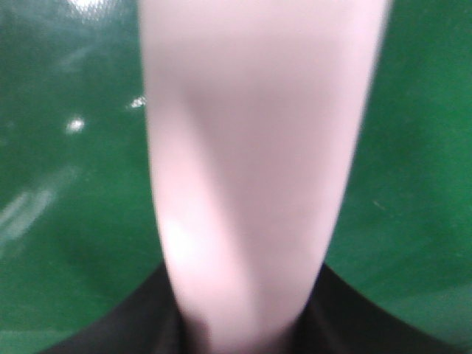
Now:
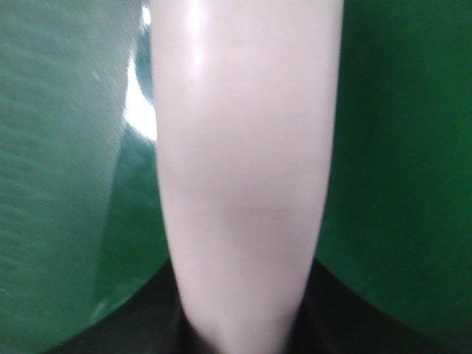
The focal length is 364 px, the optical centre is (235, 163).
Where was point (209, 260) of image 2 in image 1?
moved
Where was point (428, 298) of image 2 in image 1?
[444, 285]
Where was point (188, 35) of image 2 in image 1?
moved
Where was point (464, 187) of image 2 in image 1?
out of view
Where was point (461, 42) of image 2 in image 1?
out of view
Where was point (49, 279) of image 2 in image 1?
out of view
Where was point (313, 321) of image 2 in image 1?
on the gripper
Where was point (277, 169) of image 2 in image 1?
moved
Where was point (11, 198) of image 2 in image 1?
out of view
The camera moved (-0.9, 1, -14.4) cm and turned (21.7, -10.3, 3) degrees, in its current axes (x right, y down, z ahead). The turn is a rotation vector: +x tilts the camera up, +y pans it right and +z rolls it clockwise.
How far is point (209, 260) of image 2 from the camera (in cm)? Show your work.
Same point in image 1: it moved, so can't triangulate
Depth by eye: about 7.9 cm
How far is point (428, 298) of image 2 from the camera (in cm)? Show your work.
Same point in image 1: (444, 285)
Lens distortion: small
Corrected for the turn = (444, 285) rotated by (-21.7, 10.3, -3) degrees = (631, 491)
Disparity in x = 631 - 428 = 203 px
Pixels from centre = 631 - 235 = 396 px
Depth = (focal length * move right - pixels from centre * move ahead) / disparity = (364 * (-0.9) - 396 * (-14.4)) / 203 = (-327.6 - (-5702.4)) / 203 = 5374.8 / 203 = 26.5 cm
